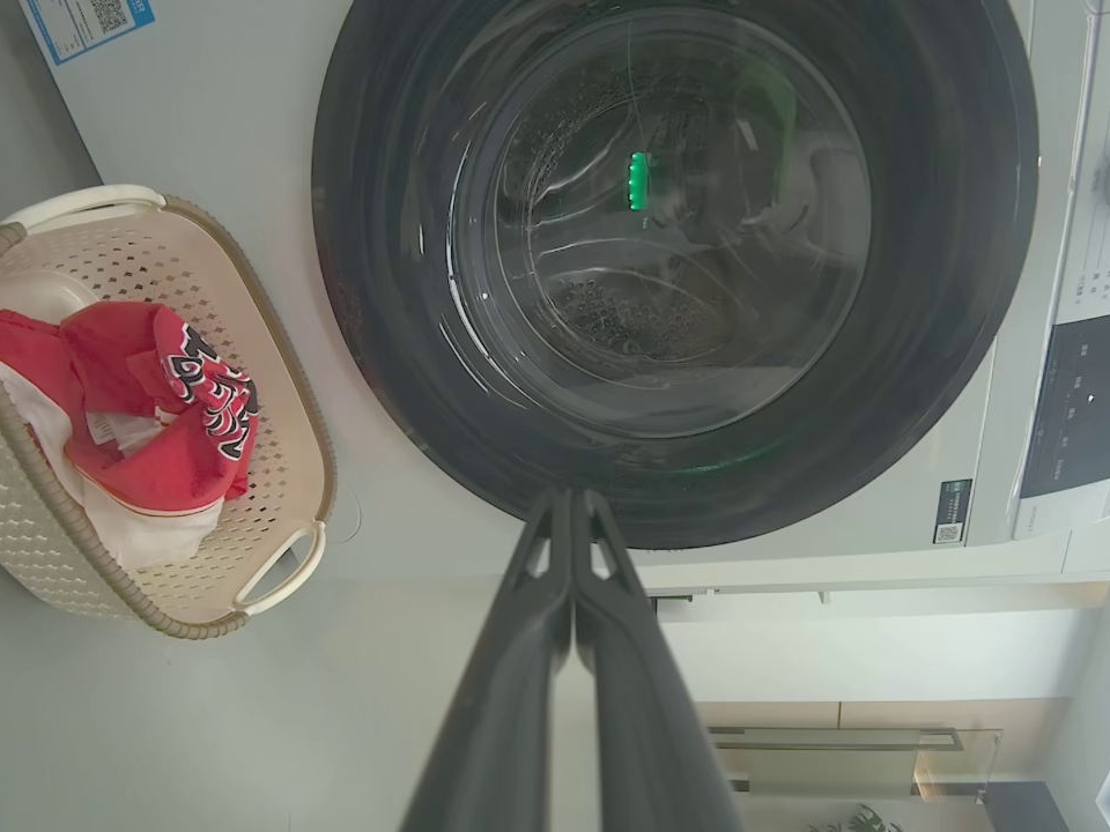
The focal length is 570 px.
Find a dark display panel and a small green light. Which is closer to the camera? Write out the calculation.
Dark display panel: pixel (1080, 406), depth ≈ 37.3 cm
Small green light: pixel (639, 182), depth ≈ 42.1 cm
Depths: 37.3 < 42.1
Closer to the camera: dark display panel
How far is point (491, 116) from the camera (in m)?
0.39
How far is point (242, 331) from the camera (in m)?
0.46
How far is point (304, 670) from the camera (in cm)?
63.6
